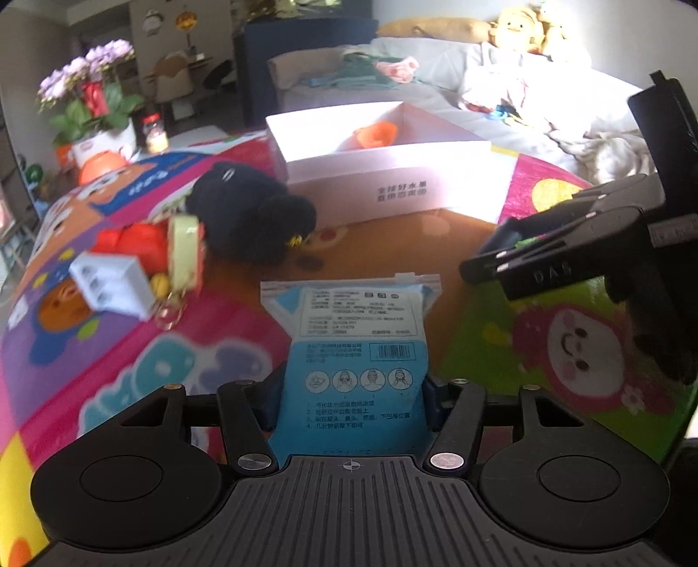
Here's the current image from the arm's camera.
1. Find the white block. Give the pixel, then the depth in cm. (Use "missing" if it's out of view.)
(111, 283), 18.8 centimeters
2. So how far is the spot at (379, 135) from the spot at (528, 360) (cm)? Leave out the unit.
35.2
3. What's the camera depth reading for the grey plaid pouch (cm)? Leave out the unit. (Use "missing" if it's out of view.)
missing
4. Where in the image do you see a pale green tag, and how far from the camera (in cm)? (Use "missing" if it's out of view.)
(186, 257), 21.0 centimeters
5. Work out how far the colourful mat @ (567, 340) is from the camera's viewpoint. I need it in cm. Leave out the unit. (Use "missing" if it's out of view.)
18.2
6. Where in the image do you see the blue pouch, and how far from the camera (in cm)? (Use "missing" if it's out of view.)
(351, 345), 12.7 centimeters
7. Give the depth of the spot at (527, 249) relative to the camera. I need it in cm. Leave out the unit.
15.4
